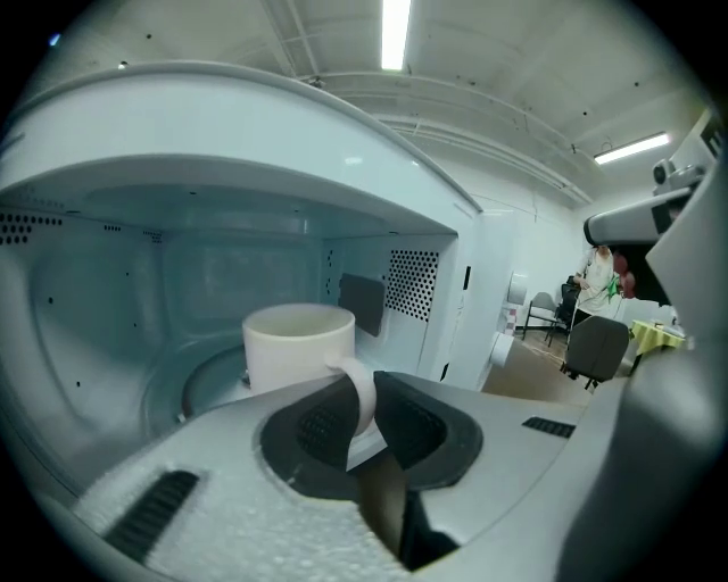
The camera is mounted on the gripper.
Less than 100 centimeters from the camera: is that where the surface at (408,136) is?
nope
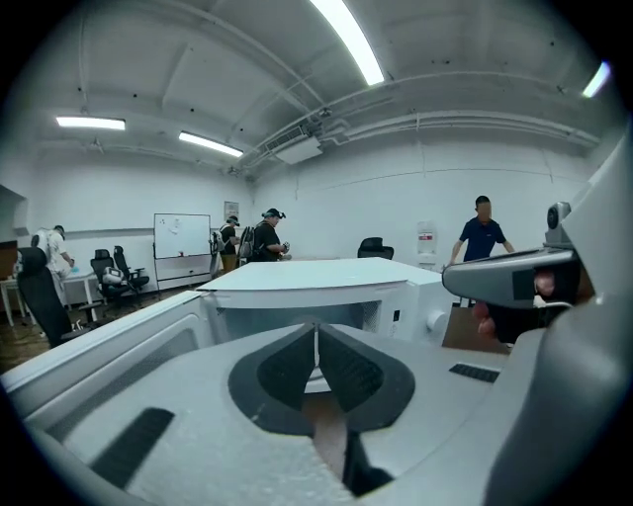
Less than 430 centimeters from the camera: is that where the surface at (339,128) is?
yep
